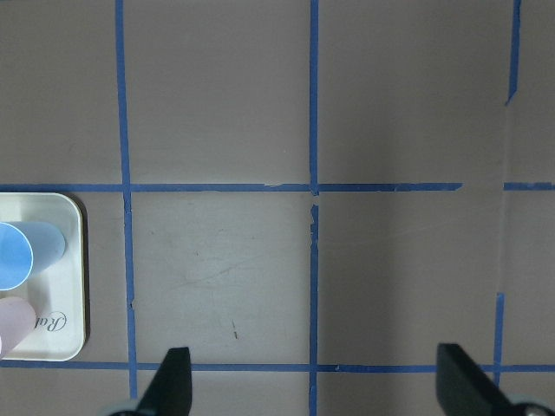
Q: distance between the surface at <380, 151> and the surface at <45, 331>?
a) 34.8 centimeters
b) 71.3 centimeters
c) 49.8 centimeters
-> c
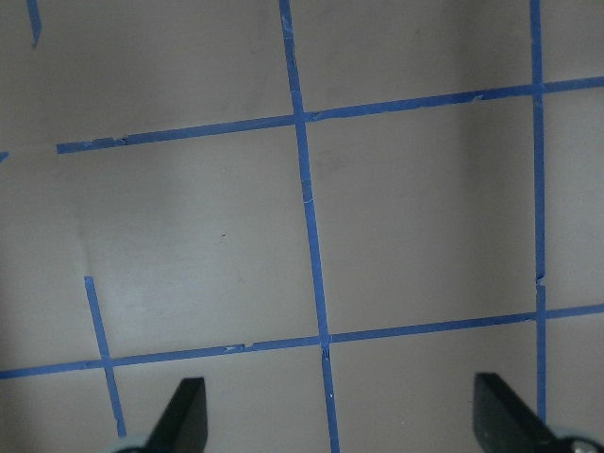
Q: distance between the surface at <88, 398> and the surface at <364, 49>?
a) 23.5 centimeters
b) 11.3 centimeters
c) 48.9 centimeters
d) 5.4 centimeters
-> c
